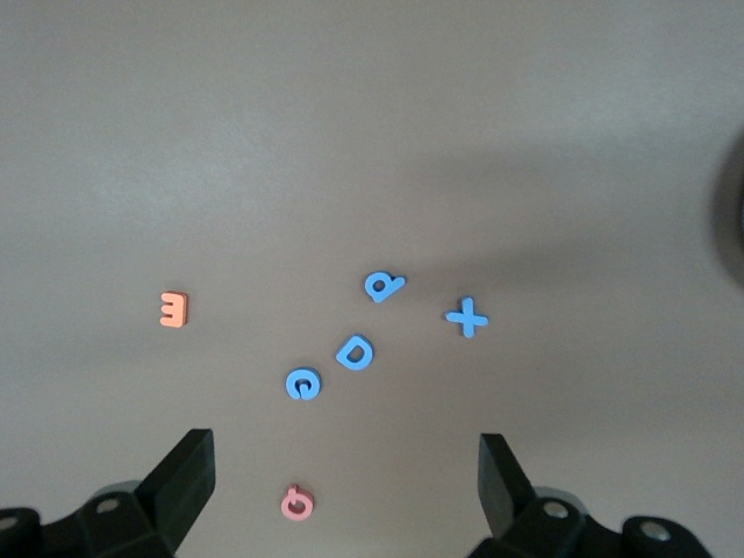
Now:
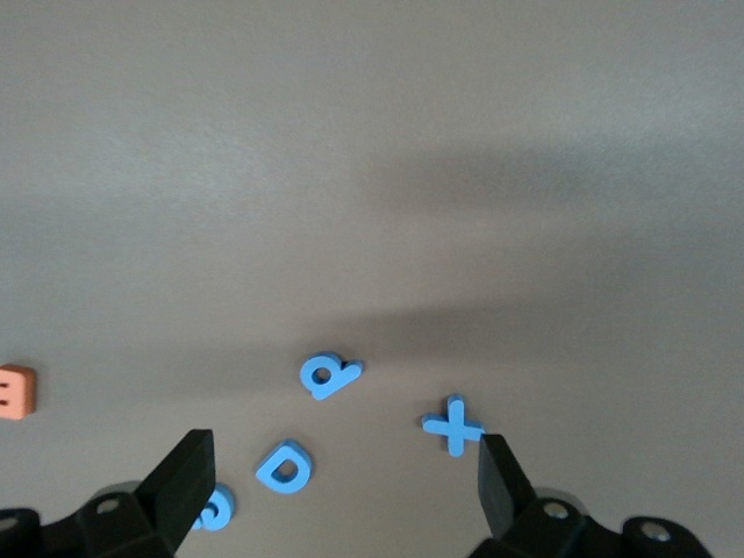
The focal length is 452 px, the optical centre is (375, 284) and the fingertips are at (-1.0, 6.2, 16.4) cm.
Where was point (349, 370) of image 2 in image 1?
[397, 281]
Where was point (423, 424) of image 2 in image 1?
[446, 316]
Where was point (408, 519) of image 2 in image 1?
[439, 385]
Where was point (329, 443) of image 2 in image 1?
[385, 333]
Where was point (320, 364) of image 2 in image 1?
[377, 278]
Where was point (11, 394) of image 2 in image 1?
[174, 310]
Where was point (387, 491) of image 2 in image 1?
[424, 365]
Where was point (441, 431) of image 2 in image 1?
[458, 320]
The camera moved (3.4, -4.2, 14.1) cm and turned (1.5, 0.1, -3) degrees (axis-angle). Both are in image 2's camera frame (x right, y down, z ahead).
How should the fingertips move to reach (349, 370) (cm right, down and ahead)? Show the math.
In image 1: (397, 281)
Lens distortion: small
Without the rotation = (397, 281) rotated by (-1.5, -0.1, 3) degrees = (396, 294)
Parallax in y = 294 − 370 = -76 px
Pixels from centre = 294 − 284 = 10 px
Depth = (focal length × move down − pixels from centre × move ahead) ÷ parallax = (452 × (-4.2) − 10 × 14.1) ÷ (-76) = (-1898.4 − 141) ÷ (-76) = -2039.4 ÷ (-76) = 26.8 cm
Right of the camera = (x − centre x) × depth ÷ focal length = (349 − 375) × 26.8 ÷ 452 = -1.5 cm
Down from the camera = (y − centre y) × depth ÷ focal length = (370 − 284) × 26.8 ÷ 452 = 5.1 cm
Offset = (right, down, depth) − fingertips = (-1.5, 5.1, 26.8) − (-1.0, 6.2, 16.4) = (-0.5, -1.1, 10.4) cm
Would the fingertips close on that exact spot? no
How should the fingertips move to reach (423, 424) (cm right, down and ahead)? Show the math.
In image 1: (446, 316)
Lens distortion: small
Without the rotation = (446, 316) rotated by (-1.5, -0.1, 3) degrees = (443, 332)
Parallax in y = 332 − 424 = -92 px
Pixels from centre = 332 − 284 = 48 px
Depth = (focal length × move down − pixels from centre × move ahead) ÷ parallax = (452 × (-4.2) − 48 × 14.1) ÷ (-92) = (-1898.4 − 676.8) ÷ (-92) = -2575.2 ÷ (-92) = 28.0 cm
Right of the camera = (x − centre x) × depth ÷ focal length = (423 − 375) × 28.0 ÷ 452 = 3.0 cm
Down from the camera = (y − centre y) × depth ÷ focal length = (424 − 284) × 28.0 ÷ 452 = 8.7 cm
Offset = (right, down, depth) − fingertips = (3.0, 8.7, 28.0) − (-1.0, 6.2, 16.4) = (4.0, 2.5, 11.6) cm
Would the fingertips close on that exact spot? no
